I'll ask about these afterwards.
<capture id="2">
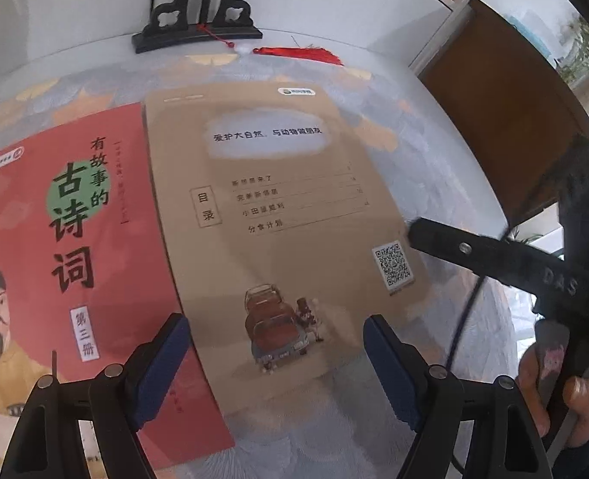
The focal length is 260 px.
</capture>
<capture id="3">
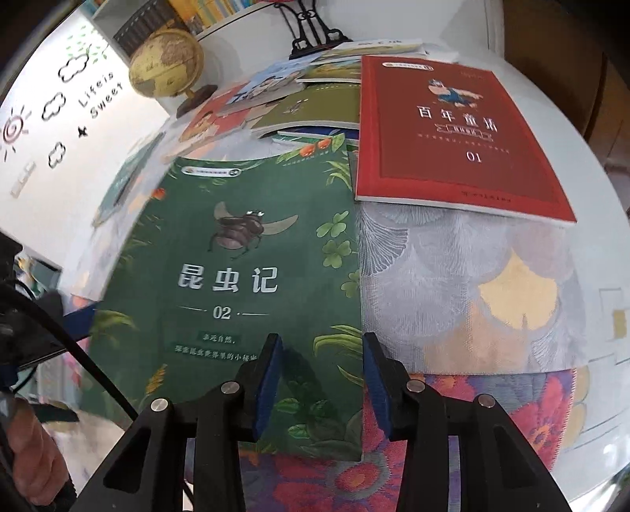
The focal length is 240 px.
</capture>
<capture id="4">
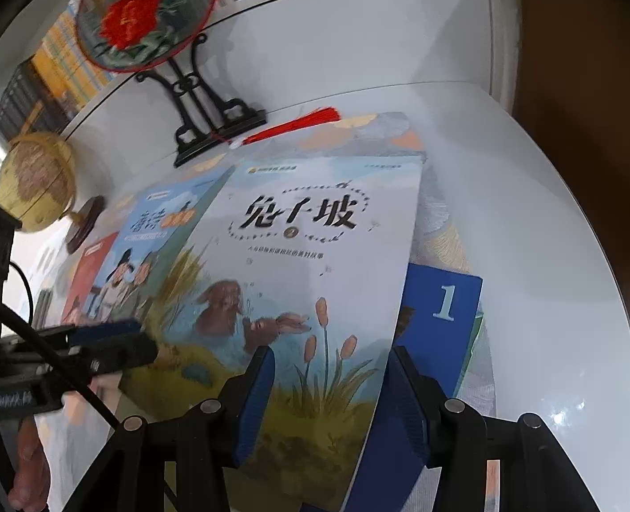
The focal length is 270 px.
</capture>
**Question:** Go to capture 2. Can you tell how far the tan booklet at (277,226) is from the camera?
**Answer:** 0.148 m.

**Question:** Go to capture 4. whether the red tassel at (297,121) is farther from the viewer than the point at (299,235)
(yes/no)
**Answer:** Yes.

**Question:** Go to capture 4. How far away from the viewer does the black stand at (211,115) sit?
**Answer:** 0.350 m.

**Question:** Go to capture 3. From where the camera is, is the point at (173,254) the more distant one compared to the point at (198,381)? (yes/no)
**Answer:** Yes.

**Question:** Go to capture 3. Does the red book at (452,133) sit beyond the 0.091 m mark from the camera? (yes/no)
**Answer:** Yes.

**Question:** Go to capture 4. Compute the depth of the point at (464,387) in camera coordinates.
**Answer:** 0.115 m.

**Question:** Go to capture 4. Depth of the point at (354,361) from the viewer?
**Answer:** 0.115 m.

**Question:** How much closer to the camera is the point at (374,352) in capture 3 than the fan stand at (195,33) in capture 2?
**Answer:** 0.124 m.

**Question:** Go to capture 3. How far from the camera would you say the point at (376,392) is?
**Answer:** 0.082 m.

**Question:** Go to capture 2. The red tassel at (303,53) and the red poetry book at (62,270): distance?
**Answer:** 0.333 m.

